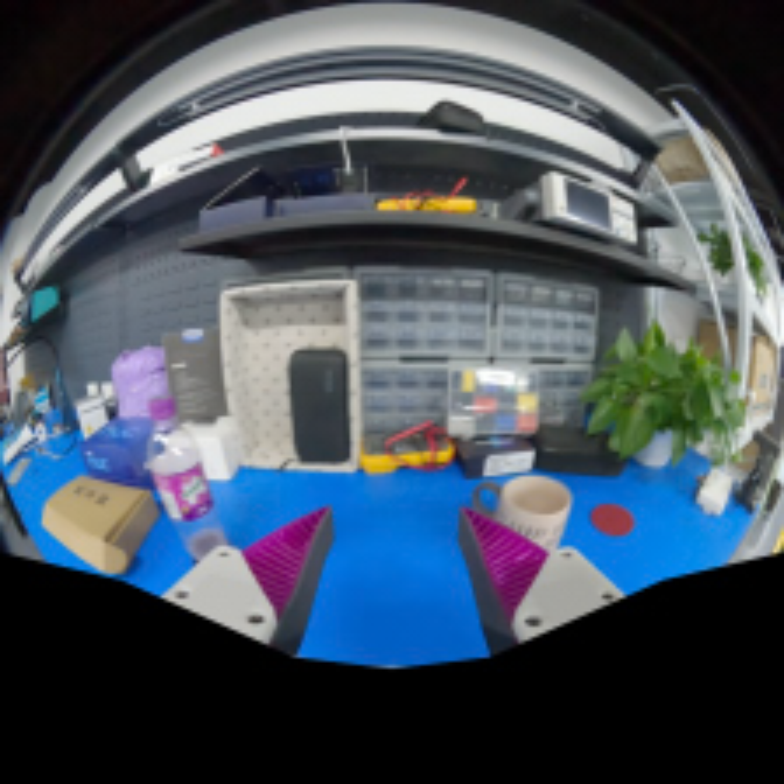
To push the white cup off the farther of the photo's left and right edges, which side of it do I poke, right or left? left
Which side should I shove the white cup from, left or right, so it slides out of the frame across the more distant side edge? left
